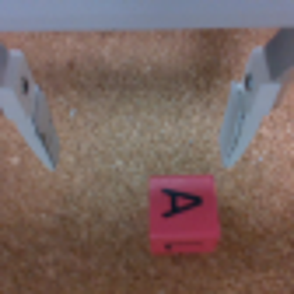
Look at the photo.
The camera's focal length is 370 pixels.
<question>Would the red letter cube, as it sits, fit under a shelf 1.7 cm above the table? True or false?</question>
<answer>False.</answer>
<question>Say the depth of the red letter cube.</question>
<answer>Around 19.0 cm.</answer>
